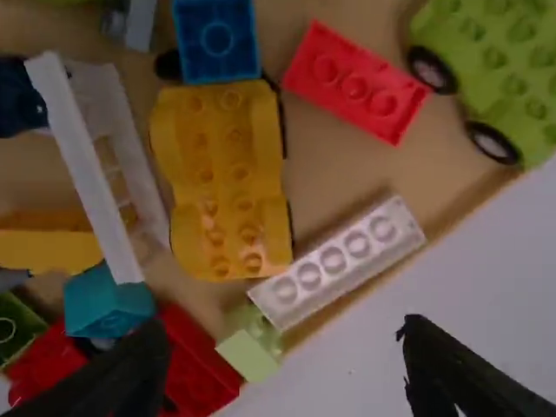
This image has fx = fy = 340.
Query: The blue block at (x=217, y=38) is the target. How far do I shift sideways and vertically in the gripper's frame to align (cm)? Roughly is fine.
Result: 3 centimetres to the left; 8 centimetres up
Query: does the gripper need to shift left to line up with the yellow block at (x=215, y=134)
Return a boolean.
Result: True
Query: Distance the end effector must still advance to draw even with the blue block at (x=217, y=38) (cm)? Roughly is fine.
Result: About 9 centimetres
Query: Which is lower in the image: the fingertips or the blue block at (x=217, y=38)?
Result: The fingertips
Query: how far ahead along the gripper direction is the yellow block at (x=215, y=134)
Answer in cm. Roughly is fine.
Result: About 8 centimetres
